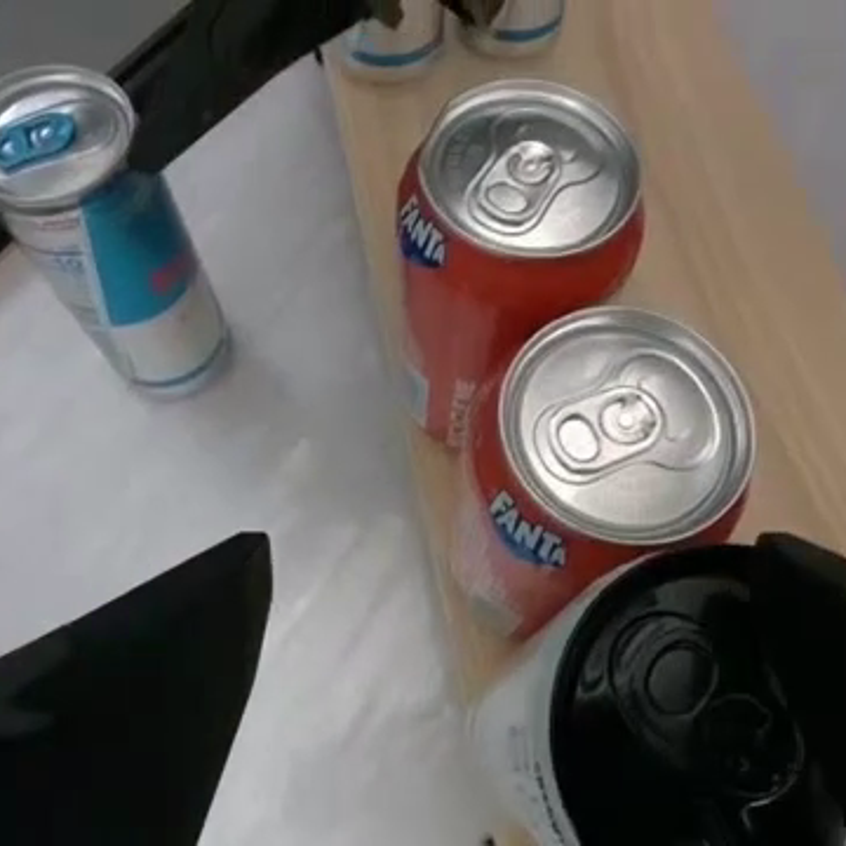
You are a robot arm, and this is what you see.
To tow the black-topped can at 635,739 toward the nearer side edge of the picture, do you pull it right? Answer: Yes.
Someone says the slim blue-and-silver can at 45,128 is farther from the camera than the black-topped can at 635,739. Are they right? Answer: Yes.
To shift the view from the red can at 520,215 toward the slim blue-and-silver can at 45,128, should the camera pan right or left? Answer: Left.
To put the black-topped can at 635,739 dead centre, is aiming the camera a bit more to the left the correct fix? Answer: No.
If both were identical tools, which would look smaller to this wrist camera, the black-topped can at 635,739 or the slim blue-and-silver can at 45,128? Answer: The slim blue-and-silver can.
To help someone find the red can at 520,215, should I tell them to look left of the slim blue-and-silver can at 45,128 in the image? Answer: No.
